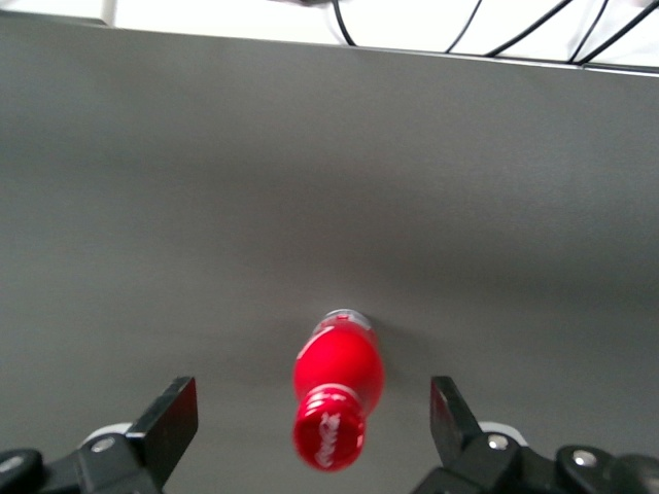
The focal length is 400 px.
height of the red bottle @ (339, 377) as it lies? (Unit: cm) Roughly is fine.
about 17 cm
